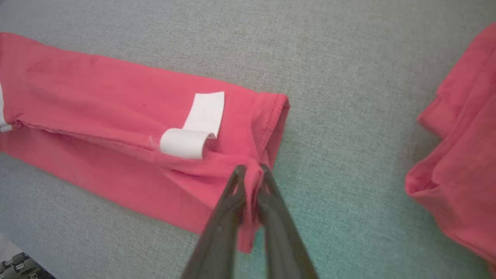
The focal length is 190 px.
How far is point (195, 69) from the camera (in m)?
0.180
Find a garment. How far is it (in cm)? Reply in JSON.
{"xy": [93, 105], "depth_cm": 16.4}
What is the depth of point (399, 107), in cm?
14.4
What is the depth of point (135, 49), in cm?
20.1
